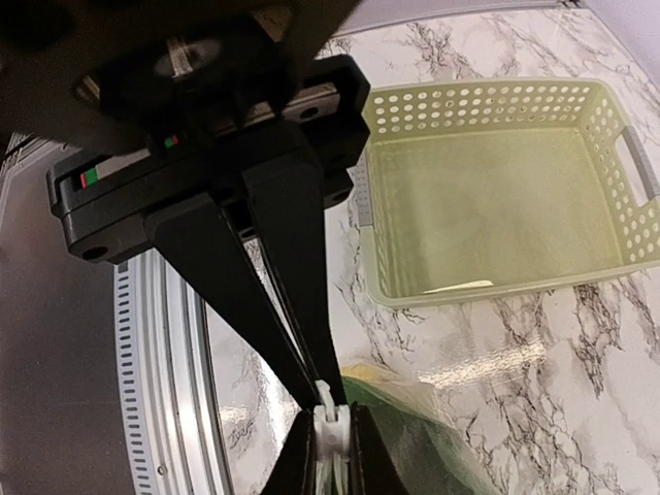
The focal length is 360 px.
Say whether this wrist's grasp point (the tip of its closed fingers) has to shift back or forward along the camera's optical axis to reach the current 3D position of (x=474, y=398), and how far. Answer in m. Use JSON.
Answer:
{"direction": "forward", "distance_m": 0.195}

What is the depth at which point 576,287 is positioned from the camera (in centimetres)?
29.7

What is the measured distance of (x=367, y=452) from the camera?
70 millimetres

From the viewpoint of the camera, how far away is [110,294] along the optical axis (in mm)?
407

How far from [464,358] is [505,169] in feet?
0.68

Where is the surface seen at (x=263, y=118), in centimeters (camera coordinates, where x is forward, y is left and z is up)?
(9.5, 1.6, 3.6)

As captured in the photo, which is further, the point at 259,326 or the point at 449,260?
the point at 449,260

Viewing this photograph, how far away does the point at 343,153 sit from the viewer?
123 mm

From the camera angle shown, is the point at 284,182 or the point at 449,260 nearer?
the point at 284,182

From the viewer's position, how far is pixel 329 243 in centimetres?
36.8

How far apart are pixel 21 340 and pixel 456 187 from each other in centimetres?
67.3

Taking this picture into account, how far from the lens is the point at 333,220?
1.235ft

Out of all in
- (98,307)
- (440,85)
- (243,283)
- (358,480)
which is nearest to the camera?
(358,480)

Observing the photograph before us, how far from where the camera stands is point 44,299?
43.3 centimetres

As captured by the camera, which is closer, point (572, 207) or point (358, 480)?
point (358, 480)

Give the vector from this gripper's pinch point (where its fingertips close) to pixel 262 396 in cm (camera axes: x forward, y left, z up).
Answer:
(23.6, 6.0, -9.9)

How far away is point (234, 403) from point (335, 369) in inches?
11.22

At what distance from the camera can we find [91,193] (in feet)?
0.25

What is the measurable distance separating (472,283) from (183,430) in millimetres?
339

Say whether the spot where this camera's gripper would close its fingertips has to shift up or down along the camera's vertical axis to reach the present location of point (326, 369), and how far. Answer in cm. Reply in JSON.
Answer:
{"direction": "up", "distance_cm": 1.8}

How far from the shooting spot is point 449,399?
29.4 centimetres

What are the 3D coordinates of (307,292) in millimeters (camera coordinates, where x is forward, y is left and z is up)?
(91, 4, -12)

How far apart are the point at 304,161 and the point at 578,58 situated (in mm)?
553

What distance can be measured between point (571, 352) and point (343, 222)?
27.4 centimetres

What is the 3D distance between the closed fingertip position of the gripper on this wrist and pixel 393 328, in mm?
245

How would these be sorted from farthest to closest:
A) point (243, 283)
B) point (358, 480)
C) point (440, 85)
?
point (440, 85)
point (243, 283)
point (358, 480)

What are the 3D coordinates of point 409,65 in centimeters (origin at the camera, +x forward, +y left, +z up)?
(43.1, -12.0, 24.3)
